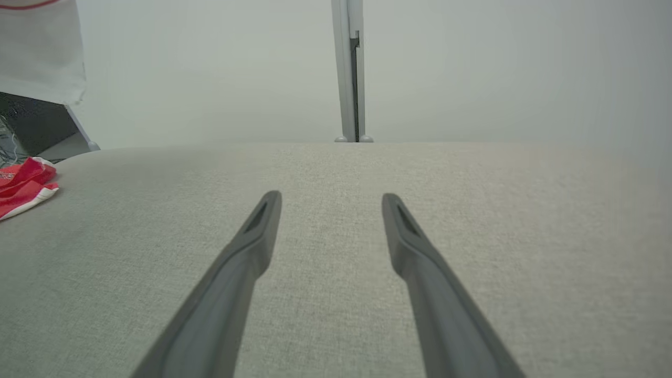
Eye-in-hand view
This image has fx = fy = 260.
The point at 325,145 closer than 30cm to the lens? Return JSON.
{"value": false}
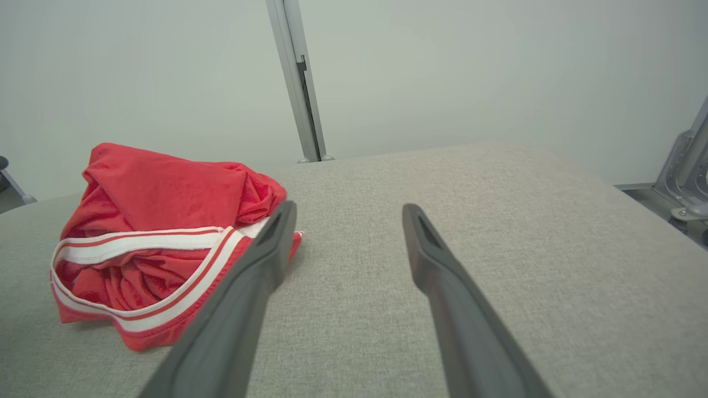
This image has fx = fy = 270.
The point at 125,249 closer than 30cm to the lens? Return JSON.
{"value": true}
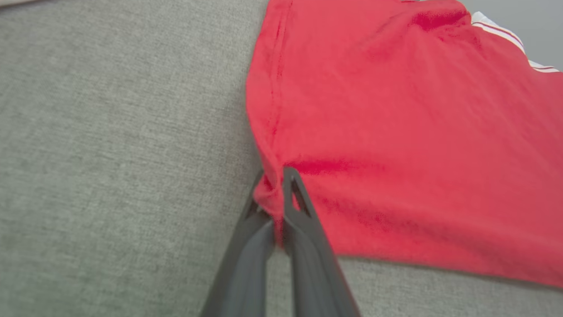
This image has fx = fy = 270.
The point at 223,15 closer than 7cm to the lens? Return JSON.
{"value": false}
